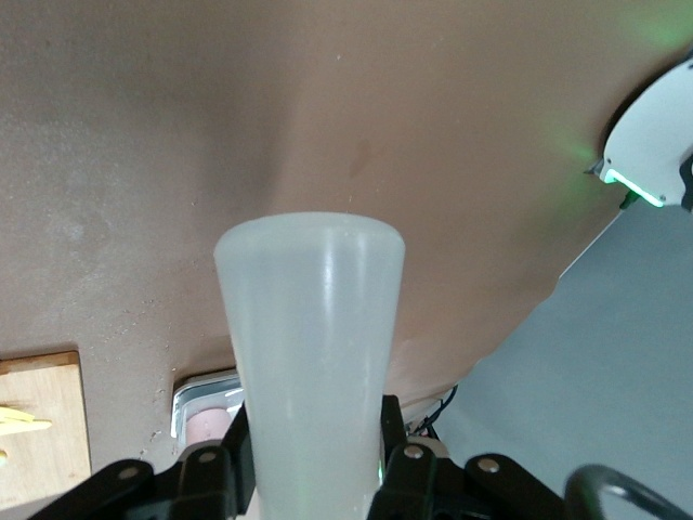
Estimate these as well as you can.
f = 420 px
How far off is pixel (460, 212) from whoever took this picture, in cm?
52.0
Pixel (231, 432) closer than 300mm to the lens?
Yes.
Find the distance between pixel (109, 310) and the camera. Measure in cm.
40.1
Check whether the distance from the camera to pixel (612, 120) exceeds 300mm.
Yes.
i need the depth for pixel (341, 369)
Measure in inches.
4.6
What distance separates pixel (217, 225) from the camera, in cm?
37.7
